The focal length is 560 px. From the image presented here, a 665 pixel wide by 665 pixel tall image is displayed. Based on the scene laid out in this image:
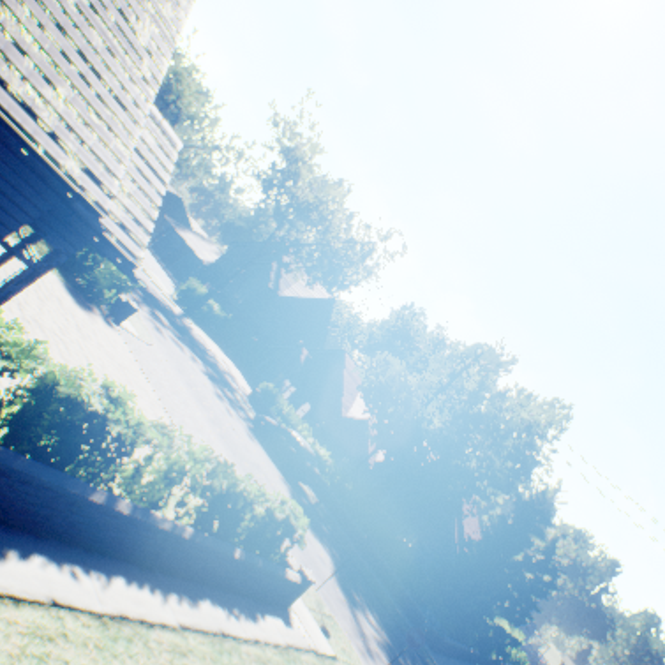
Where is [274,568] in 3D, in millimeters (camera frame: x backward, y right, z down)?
(-13571, -1196, 5391)

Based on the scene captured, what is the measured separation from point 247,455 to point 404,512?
64.6 feet

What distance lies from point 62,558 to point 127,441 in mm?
1707

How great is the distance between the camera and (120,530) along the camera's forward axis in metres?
9.83

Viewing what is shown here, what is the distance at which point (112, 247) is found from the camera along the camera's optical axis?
1035 cm

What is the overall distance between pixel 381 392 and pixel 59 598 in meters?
26.9

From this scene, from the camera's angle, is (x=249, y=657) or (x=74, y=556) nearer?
(x=74, y=556)

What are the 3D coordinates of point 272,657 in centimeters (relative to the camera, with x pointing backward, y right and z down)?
(-1189, -107, 645)

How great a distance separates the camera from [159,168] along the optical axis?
38.5ft

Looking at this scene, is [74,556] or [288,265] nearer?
[74,556]

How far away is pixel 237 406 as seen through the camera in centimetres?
3360

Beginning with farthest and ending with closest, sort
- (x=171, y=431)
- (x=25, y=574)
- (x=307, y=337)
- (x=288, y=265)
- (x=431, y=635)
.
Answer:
(x=307, y=337)
(x=288, y=265)
(x=431, y=635)
(x=171, y=431)
(x=25, y=574)

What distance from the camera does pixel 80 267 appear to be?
2370 cm

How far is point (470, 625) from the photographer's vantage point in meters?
29.2

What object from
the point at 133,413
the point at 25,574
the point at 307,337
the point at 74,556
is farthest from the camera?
the point at 307,337

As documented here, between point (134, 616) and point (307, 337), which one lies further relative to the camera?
point (307, 337)

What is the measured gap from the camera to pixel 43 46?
8949 mm

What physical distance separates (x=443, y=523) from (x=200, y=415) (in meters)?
14.1

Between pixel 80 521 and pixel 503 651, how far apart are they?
137 feet

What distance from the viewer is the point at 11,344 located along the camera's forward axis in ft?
25.7

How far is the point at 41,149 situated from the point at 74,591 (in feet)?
20.0

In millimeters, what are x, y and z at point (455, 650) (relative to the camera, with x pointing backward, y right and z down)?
(-30504, 6875, 17124)

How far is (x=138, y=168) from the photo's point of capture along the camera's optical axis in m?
11.1
